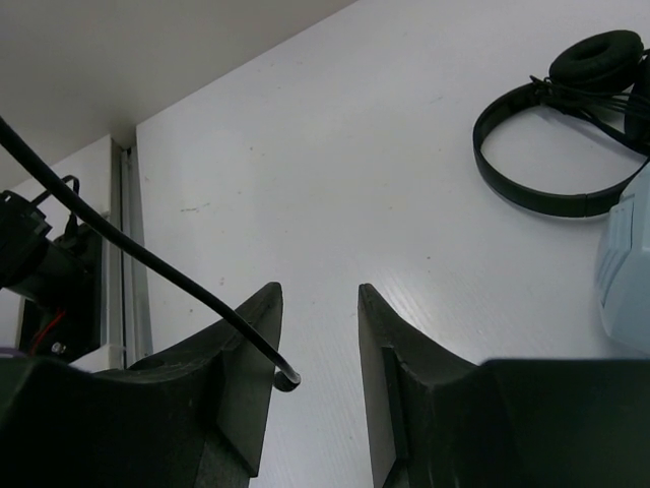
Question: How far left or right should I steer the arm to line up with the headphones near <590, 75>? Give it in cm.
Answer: right 21.5

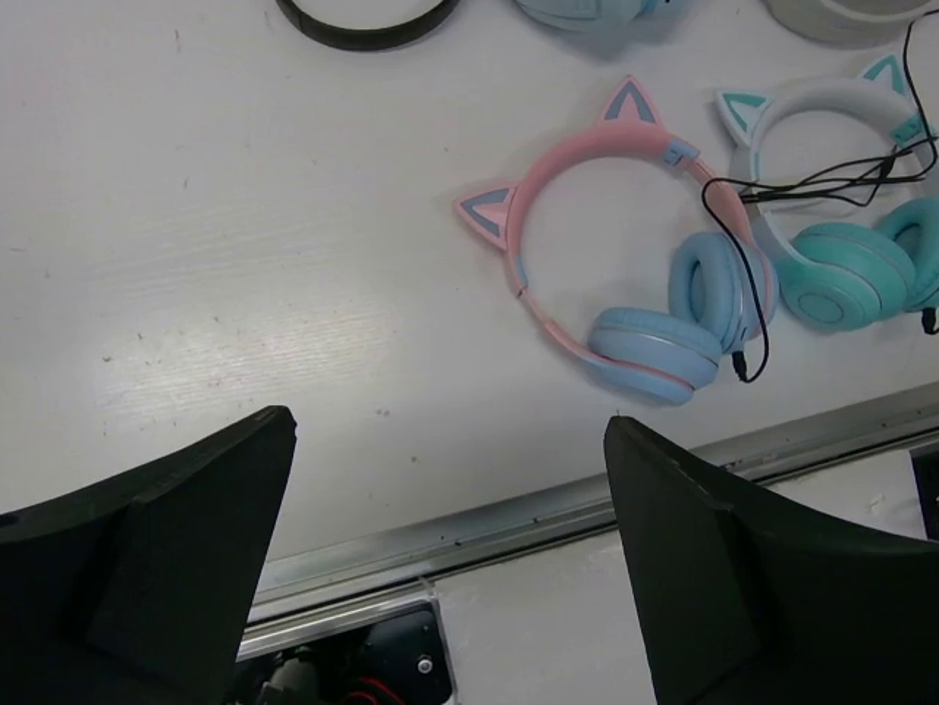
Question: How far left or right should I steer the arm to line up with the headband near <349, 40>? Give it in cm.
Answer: left 8.3

